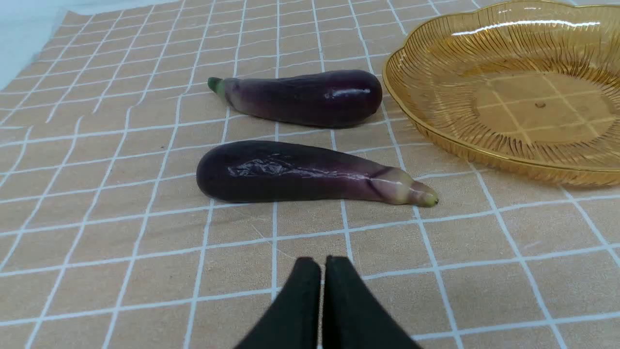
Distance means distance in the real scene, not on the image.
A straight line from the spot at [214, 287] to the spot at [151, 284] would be 1.7 inches long.
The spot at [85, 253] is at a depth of 11.9 inches.
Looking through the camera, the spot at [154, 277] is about 10.9 inches away.
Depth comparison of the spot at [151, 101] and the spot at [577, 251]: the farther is the spot at [151, 101].
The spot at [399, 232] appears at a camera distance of 10.9 inches.
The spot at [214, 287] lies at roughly 10.5 inches from the camera.
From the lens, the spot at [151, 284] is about 10.8 inches away.
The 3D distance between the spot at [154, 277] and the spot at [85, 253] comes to 2.4 inches.
